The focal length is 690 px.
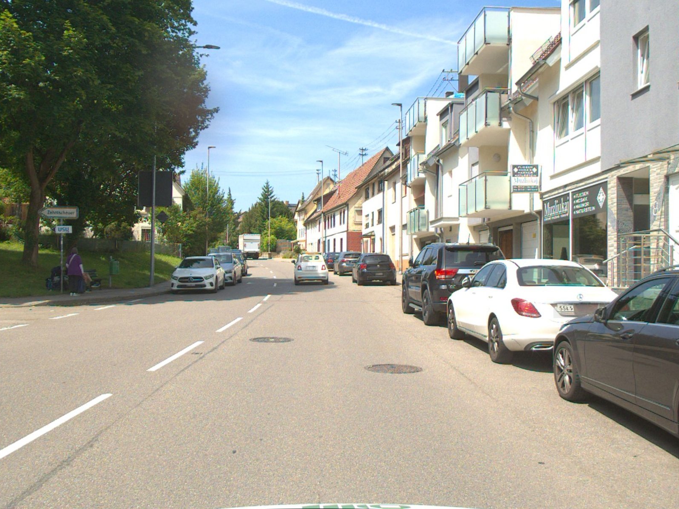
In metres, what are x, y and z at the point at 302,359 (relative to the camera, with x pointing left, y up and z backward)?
(0.55, -1.49, -10.23)

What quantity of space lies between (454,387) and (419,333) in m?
5.68

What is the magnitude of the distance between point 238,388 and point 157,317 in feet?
31.0

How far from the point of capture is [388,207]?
49701 millimetres

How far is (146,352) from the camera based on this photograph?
419 inches

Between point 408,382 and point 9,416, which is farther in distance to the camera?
point 408,382

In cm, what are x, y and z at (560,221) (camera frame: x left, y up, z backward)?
(-617, 89, -1932)

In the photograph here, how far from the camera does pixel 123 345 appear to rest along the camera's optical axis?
37.5 feet

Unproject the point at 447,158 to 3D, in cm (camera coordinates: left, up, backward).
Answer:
(-514, 436, -3264)

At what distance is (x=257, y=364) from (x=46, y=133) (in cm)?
2247

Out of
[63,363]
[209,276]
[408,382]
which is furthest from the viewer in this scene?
[209,276]

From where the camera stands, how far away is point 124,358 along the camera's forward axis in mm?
10019

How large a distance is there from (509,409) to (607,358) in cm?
115

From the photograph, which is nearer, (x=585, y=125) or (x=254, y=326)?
(x=254, y=326)

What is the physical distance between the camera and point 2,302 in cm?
2068

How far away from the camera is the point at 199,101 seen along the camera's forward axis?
112 ft

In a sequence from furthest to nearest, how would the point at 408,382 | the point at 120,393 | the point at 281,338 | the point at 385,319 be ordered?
the point at 385,319
the point at 281,338
the point at 408,382
the point at 120,393

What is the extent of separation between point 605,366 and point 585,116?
12.3 meters

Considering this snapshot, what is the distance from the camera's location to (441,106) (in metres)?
36.6

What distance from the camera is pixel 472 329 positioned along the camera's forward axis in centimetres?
1151

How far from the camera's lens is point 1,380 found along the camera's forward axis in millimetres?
8185

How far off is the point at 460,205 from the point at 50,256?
807 inches

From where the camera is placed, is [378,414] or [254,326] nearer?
[378,414]
